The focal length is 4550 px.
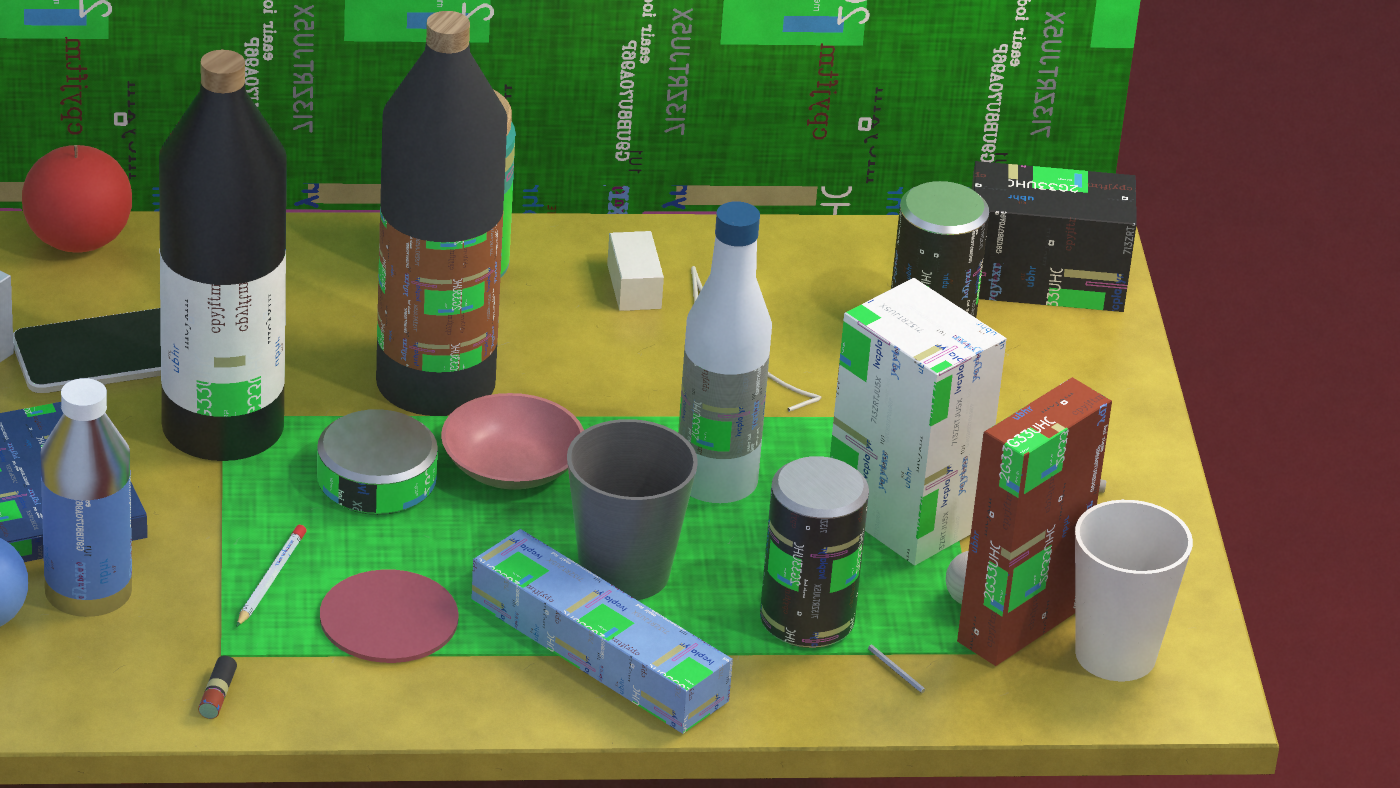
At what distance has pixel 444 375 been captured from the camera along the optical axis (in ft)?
10.797

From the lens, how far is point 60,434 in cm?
303.8

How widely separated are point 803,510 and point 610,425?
17.2cm

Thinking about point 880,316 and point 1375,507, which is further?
point 1375,507

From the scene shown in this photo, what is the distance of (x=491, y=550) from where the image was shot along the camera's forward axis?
123.15 inches

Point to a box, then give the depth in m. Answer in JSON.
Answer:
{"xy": [635, 271], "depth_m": 3.419}

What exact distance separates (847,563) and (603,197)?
674 millimetres

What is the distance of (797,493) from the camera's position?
3066 millimetres

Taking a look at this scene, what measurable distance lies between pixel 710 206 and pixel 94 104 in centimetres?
50.3

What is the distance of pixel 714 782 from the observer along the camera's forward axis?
3972mm

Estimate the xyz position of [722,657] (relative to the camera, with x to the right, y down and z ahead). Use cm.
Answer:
(1.5, 17.7, 305.3)

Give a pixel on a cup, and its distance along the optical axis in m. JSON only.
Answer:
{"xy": [1126, 585], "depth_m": 3.058}

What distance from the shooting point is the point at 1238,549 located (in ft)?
14.038

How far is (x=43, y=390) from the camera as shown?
129.97 inches

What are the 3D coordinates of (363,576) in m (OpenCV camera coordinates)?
(-0.233, 0.126, 3.152)

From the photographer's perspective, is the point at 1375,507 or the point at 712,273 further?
the point at 1375,507

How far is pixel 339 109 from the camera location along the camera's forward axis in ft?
11.826

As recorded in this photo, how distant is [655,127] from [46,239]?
1.690 ft
